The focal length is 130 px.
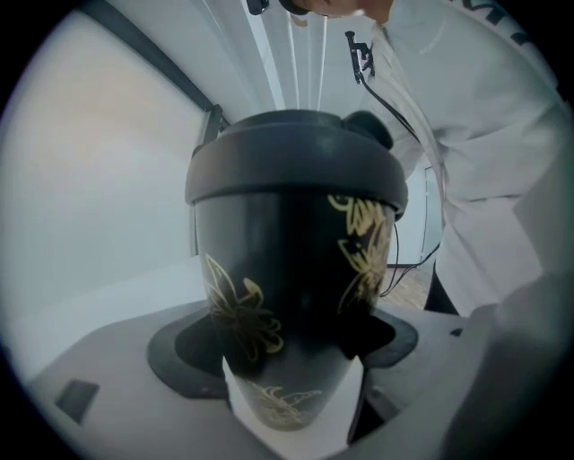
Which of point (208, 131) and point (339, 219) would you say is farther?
point (208, 131)

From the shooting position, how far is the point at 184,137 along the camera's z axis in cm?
65.9

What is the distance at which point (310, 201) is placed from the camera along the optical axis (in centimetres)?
5.0

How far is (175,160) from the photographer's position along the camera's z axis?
63.7 cm

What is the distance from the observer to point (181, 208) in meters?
0.746

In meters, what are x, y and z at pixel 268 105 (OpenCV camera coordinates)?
(-0.199, -1.270, 1.078)

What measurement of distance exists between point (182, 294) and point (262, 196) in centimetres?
34.3

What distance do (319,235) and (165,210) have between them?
3.039 ft

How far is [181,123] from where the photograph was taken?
602 millimetres

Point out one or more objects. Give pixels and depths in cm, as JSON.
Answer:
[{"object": "travel cup", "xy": [288, 269], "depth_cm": 5.4}]

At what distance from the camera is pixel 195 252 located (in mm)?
874

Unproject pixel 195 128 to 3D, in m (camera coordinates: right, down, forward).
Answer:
(-0.674, -0.743, 0.736)

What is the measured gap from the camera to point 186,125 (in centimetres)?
64.9

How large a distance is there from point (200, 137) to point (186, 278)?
103.7 centimetres

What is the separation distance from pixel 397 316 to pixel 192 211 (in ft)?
3.617

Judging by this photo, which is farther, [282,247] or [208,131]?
[208,131]

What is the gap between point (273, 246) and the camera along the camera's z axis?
5.3 centimetres
